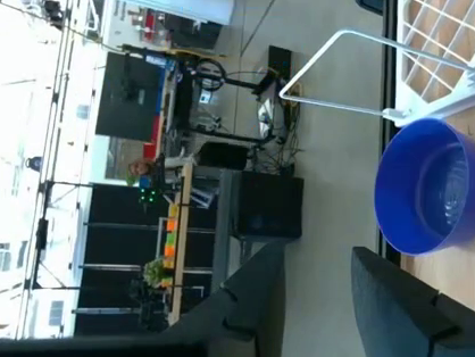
Q: Should the TCP slide left or right to align with the white rack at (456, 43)?
A: With respect to the fingers, the white rack is located on the right.
Q: how far r the fingers from the blue bowl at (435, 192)
Use centimeters.
A: Right now, the blue bowl is 28.2 cm from the gripper tips.
Q: how far away is the white rack from the camera in this shot
Use centimeters.
A: From where the picture was taken, the white rack is about 33.6 cm away.
